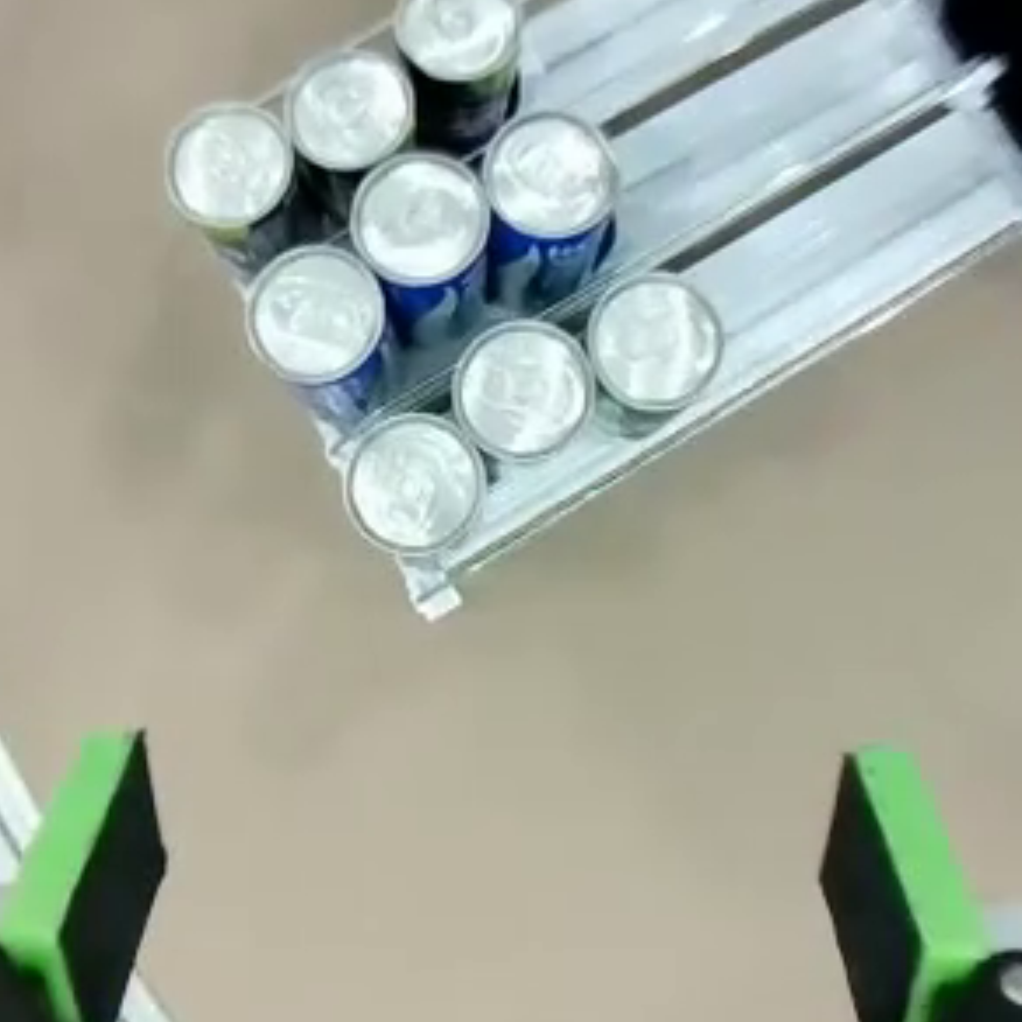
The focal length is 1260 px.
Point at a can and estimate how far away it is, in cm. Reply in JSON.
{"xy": [421, 211], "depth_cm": 46.6}
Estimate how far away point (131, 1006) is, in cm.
69.2
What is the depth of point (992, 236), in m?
0.597
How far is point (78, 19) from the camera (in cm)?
62.8
